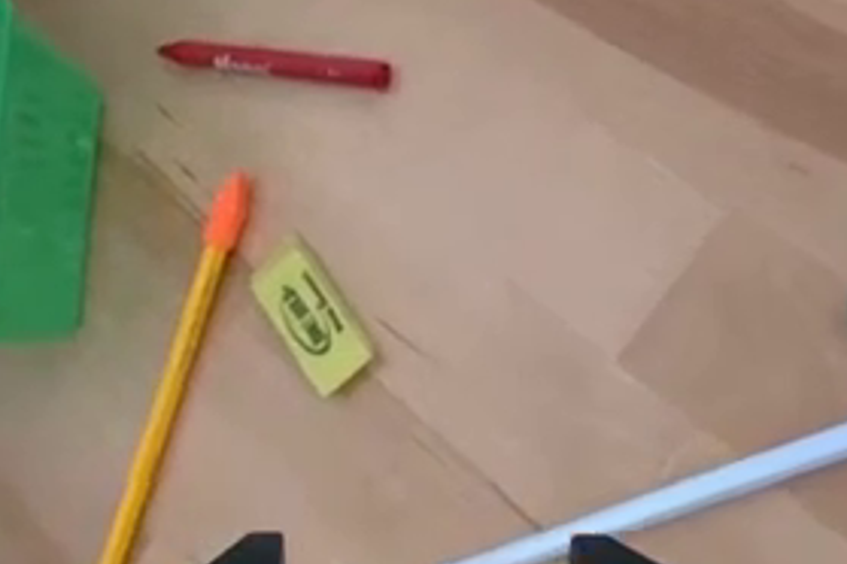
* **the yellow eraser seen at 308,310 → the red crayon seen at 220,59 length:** 3.6 inches.
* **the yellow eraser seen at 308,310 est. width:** 0.9 inches.
